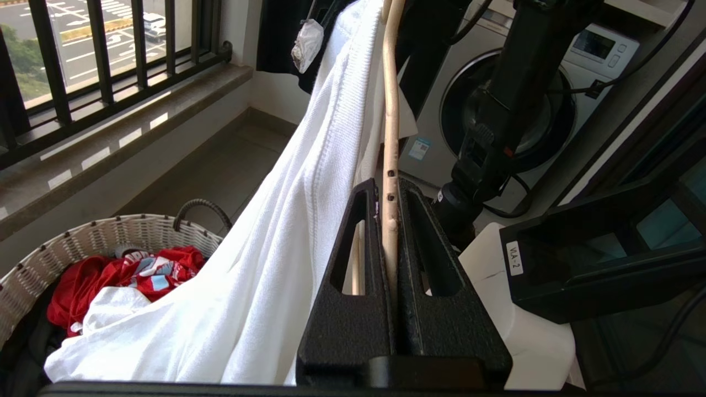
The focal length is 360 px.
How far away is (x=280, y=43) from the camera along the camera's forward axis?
1042 millimetres

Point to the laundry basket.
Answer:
(99, 237)
